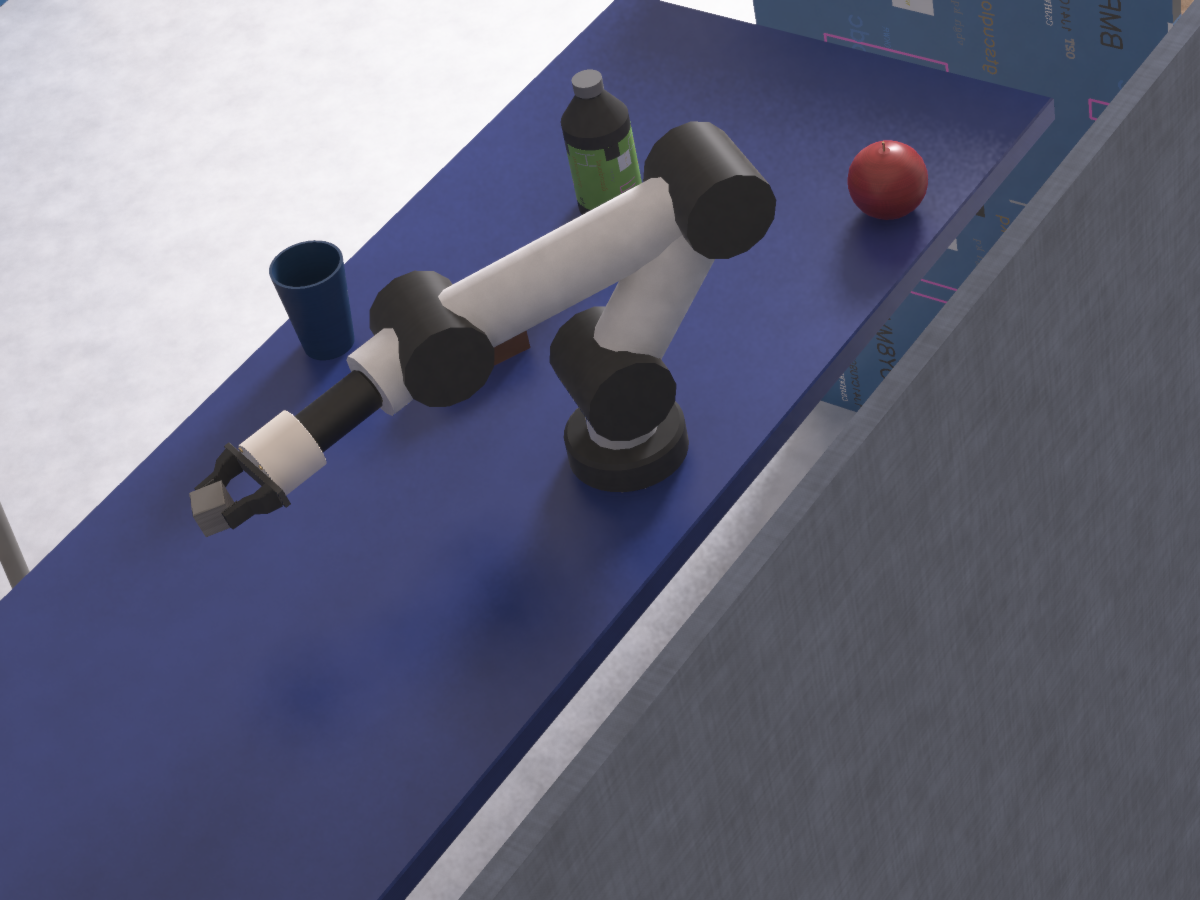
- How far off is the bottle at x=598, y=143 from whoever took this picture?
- Estimated at 2.83 metres.
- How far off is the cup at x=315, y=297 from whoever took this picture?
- Estimated at 2.75 metres.
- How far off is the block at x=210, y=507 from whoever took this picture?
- Estimated at 2.46 metres.
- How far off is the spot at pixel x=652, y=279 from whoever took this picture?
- Estimated at 2.50 metres.
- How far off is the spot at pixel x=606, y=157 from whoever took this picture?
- Estimated at 2.84 metres.
